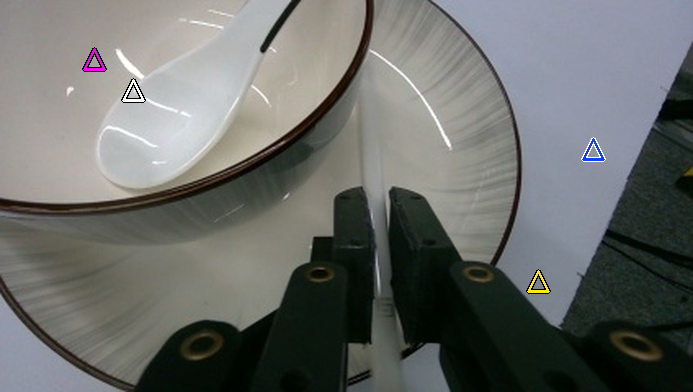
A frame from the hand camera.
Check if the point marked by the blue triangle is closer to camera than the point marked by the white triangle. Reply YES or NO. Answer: NO
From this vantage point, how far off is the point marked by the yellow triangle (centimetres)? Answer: 13.6 cm
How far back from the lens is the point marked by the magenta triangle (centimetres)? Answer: 12.1 cm
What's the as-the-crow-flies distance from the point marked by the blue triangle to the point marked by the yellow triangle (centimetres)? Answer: 7.4 cm
